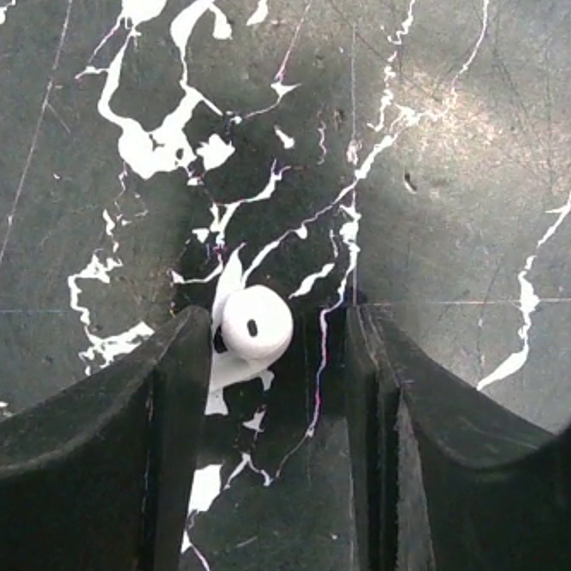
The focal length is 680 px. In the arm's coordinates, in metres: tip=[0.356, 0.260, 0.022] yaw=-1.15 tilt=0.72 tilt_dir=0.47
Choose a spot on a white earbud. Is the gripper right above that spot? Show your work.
White earbud: pixel (254, 323)
Where the gripper would land: (277, 315)
Offset right in the picture: about -0.005 m
Offset up in the picture: about -0.002 m
Picture right, in the arm's axes = (cos(yaw), sin(yaw)) = (cos(-1.15), sin(-1.15)) = (0.408, -0.913)
Picture up, in the arm's axes = (-sin(yaw), cos(yaw)) = (0.913, 0.408)
Move = offset right * picture right + offset up * picture up = -0.005 * (0.408, -0.913) + (-0.002) * (0.913, 0.408) = (-0.004, 0.004) m
Target = tip + move = (0.356, 0.260) + (-0.004, 0.004) = (0.352, 0.264) m
Length of the move = sqrt((-0.004)^2 + 0.004^2) = 0.006 m
Lined up (within 0.02 m)? 0.006 < 0.02, so yes
